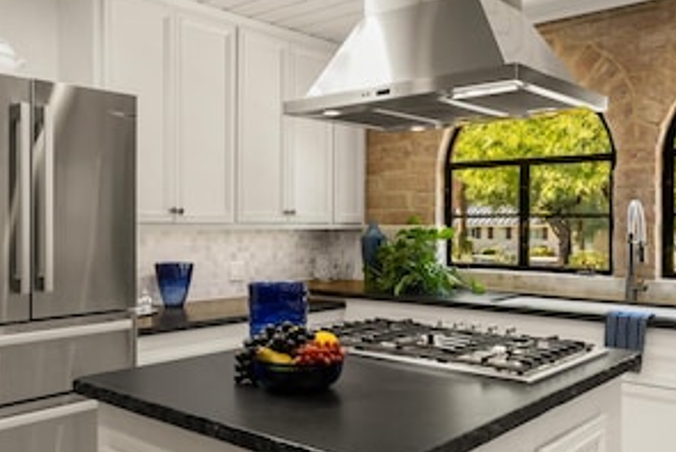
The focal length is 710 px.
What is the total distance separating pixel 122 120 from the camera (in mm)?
2769

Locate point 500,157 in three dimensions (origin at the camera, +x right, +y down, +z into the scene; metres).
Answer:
(0.95, -0.41, 4.34)

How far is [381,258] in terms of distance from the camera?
13.9ft

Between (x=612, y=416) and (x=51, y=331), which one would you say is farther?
(x=51, y=331)

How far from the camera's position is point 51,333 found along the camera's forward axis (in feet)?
8.33

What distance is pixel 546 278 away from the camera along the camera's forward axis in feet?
13.6

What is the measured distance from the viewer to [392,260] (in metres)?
4.16

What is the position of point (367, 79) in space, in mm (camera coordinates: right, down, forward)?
(81, -435, 2125)

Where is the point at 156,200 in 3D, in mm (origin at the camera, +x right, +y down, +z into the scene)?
(-896, -125, 3432)

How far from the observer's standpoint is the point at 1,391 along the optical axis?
95.0 inches

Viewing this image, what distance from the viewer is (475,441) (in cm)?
137

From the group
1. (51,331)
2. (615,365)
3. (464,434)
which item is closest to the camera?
(464,434)

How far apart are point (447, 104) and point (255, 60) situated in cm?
204

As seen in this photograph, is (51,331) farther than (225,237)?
No

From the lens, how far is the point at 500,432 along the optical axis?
1.45m

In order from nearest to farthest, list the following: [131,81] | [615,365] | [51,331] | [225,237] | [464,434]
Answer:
1. [464,434]
2. [615,365]
3. [51,331]
4. [131,81]
5. [225,237]

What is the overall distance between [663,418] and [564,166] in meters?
1.53

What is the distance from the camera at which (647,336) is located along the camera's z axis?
3.12 meters

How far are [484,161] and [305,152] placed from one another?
108cm

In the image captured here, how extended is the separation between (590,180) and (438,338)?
6.92ft

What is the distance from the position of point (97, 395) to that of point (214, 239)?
2433mm

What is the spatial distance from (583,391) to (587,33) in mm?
2695
